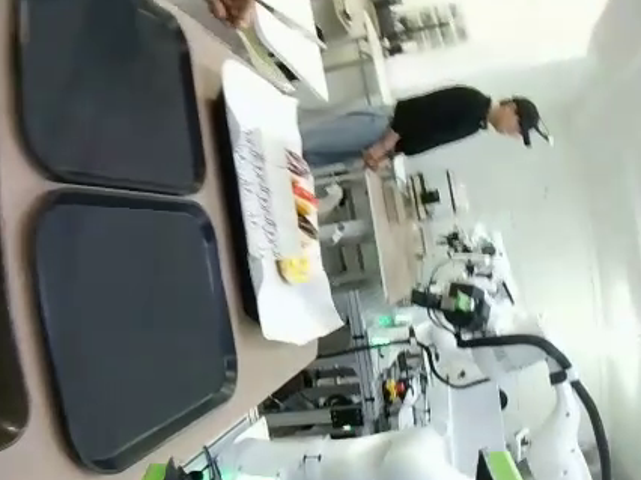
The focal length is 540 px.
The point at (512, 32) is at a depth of 4.27m.
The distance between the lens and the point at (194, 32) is 0.78m.
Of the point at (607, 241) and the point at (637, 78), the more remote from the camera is the point at (607, 241).
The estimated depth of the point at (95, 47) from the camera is 0.54m.
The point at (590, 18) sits 3.89m from the camera.
